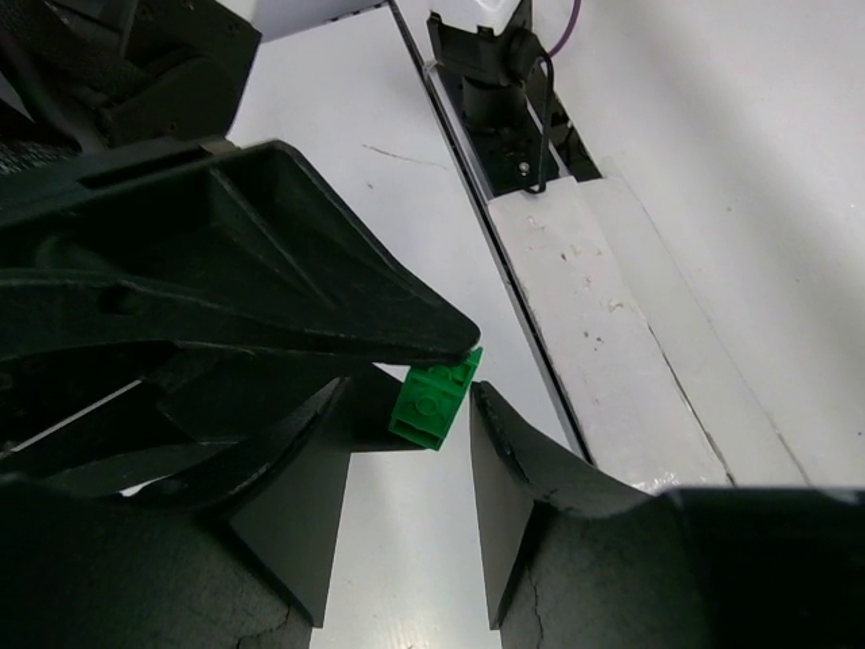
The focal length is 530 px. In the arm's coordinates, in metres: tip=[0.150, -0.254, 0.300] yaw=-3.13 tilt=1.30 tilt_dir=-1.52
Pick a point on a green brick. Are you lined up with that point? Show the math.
Green brick: at (433, 402)
Spot straight below the gripper: (409, 390)
Error right in the picture: about 0.008 m
Error up in the picture: about -0.006 m
Picture right, in the arm's axes = (cos(yaw), sin(yaw)) = (cos(-3.13), sin(-3.13)) = (-1.000, -0.012)
Picture up, in the arm's axes = (-sin(yaw), cos(yaw)) = (0.012, -1.000)
Move = error right * picture right + error up * picture up = 0.008 * (-1.000, -0.012) + (-0.006) * (0.012, -1.000) = (-0.008, 0.006) m
New position = tip + move = (0.150, -0.254) + (-0.008, 0.006) = (0.142, -0.248) m
Distance to move = sqrt((-0.008)^2 + 0.006^2) = 0.010 m
Lined up (within 0.02 m)? 0.010 < 0.02, so yes
